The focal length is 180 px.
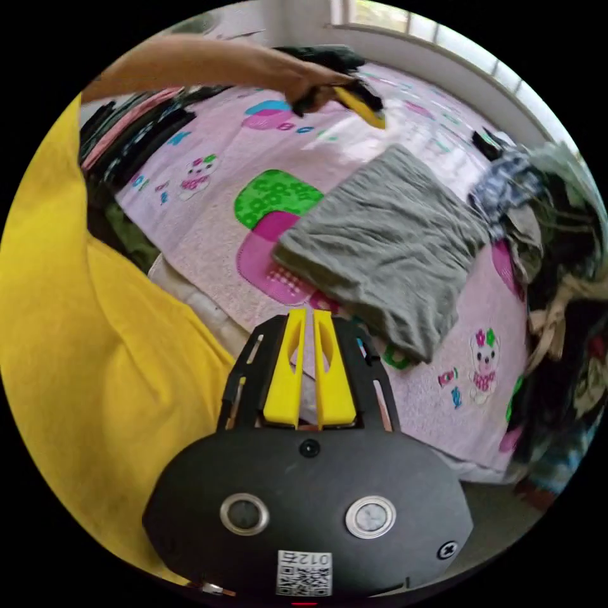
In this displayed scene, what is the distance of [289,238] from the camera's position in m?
0.220

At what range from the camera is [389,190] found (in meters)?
0.240

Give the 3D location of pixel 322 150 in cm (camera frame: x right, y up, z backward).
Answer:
(3.3, 31.6, -26.6)

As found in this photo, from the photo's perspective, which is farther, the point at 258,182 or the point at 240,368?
the point at 258,182

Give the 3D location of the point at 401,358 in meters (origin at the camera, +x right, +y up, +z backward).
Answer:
(0.134, -0.066, -0.221)

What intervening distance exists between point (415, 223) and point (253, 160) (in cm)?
32.5

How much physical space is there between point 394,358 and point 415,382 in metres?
0.057

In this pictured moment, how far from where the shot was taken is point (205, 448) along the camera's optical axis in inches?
1.59

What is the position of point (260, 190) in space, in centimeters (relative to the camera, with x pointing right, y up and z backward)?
(-7.6, 20.3, -25.7)

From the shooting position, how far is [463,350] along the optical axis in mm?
226

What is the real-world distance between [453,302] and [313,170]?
0.323 meters

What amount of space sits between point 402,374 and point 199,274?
1.105ft

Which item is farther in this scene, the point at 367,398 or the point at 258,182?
the point at 258,182

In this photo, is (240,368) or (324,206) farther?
(324,206)

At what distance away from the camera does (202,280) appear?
0.247m

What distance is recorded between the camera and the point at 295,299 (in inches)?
9.37

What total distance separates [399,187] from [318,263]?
0.717ft

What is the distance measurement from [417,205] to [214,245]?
13.66 inches

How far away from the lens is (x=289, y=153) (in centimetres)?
26.5

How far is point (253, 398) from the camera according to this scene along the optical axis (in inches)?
2.48

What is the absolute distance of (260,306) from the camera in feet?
0.775
